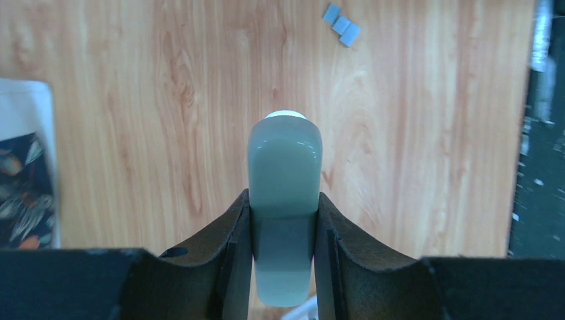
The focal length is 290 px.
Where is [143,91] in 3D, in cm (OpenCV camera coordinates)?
(-16.4, -8.1, 32.5)

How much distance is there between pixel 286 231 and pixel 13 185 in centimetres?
31.4

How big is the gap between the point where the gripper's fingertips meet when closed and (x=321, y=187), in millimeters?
184

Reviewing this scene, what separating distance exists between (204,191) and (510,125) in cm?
34.4

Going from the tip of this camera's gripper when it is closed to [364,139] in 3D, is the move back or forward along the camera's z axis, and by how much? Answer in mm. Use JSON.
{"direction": "forward", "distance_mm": 167}

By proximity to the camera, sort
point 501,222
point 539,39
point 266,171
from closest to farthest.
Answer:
1. point 266,171
2. point 539,39
3. point 501,222

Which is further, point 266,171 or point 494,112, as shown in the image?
point 494,112

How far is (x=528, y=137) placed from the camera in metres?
0.301

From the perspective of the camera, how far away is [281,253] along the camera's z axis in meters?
0.127

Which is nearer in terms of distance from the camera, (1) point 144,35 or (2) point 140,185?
(1) point 144,35

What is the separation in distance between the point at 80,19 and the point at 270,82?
0.224 m

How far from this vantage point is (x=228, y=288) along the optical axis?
0.237 ft

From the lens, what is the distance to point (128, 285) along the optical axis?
0.032m

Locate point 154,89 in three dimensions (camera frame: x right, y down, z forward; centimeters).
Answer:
(-15.0, -8.3, 32.4)

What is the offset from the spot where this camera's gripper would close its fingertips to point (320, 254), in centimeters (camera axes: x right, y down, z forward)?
(1.5, 2.0, -3.0)

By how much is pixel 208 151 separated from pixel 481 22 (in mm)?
317

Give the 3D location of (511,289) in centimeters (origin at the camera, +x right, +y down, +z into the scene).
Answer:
(2.5, 1.4, 3.2)

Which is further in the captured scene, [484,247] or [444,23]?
[484,247]

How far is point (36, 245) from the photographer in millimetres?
323

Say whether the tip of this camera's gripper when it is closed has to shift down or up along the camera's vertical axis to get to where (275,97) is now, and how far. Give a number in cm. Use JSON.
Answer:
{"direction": "up", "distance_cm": 8.9}

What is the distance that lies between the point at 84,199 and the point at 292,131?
0.362m

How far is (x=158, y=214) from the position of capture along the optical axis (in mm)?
350

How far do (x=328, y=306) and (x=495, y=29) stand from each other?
328 millimetres

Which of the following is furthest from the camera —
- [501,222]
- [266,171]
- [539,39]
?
[501,222]

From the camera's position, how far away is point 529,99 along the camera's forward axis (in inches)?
11.62

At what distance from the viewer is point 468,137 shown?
307mm

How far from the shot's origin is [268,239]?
0.403 ft
